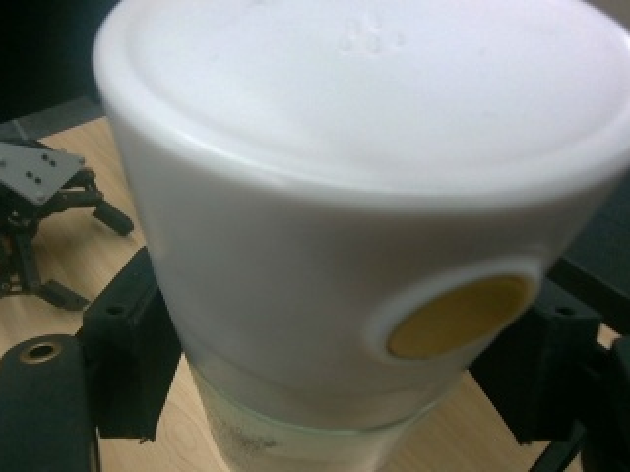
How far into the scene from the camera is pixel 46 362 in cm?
6.1

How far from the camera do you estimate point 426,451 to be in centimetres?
29.5

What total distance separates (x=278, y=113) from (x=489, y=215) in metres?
0.024

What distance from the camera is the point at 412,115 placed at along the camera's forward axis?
0.157ft

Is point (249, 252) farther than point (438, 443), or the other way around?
point (438, 443)

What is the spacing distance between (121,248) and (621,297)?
44.4cm

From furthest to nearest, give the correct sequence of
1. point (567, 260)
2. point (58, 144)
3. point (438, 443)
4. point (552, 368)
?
point (58, 144) > point (567, 260) > point (438, 443) > point (552, 368)

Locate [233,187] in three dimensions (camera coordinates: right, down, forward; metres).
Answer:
(-0.008, -0.005, 0.042)

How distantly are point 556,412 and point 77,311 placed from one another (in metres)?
0.380

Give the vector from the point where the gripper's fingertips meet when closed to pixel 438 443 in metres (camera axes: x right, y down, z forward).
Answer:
(0.085, 0.134, 0.187)

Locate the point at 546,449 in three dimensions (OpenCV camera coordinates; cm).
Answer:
(15.6, 14.5, 30.1)

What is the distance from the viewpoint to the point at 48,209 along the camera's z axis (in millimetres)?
355

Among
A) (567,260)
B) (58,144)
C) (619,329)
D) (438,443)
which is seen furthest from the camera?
(58,144)

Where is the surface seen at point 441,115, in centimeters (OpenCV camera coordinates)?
(1.4, -1.3, 4.8)

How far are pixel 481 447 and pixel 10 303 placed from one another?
1.314ft

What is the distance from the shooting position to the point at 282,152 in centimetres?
4.2

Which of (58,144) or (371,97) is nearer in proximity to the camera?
(371,97)

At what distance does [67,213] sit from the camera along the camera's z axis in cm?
41.1

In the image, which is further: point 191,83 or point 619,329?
point 619,329

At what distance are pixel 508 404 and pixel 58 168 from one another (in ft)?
1.136

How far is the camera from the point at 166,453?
0.902ft

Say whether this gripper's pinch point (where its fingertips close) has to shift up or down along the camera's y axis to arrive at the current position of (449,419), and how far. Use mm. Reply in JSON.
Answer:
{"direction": "down", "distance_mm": 122}

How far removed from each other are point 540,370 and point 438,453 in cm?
25.6

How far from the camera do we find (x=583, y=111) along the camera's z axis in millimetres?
50

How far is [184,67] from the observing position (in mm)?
49

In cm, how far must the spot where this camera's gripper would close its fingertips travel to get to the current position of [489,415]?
26.6

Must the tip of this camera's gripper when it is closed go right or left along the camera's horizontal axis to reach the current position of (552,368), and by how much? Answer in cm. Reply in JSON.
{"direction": "right", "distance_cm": 4.1}
